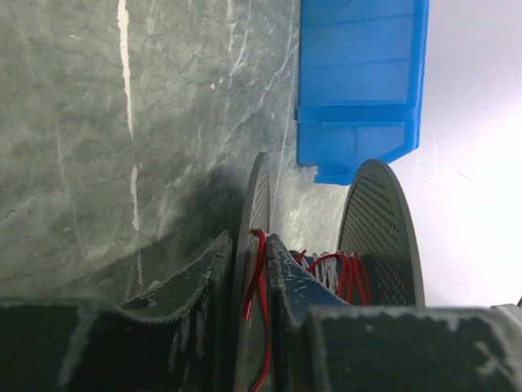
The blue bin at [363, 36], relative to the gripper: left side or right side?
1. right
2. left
1. right
